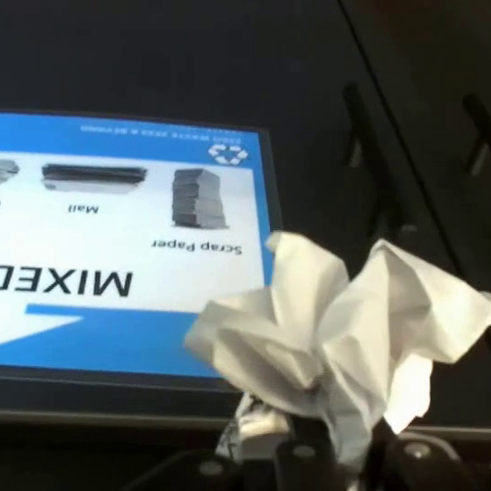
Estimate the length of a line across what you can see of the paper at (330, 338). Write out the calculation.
Actual span ≈ 4.6 cm
Opposite edges: (277, 408), (400, 249)
Span in the image = √((400 - 277)² + (408 - 249)²) = 201 px
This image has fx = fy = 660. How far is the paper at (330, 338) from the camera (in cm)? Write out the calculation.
Distance from the camera = focal length × actual span / span in the image = 660 × 4.6 / 201 = 15.1 cm
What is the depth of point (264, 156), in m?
0.412
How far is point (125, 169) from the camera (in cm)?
38.9
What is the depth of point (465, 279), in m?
0.339
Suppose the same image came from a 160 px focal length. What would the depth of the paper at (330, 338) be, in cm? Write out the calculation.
Distance from the camera = focal length × actual span / span in the image = 160 × 4.6 / 201 = 3.7 cm
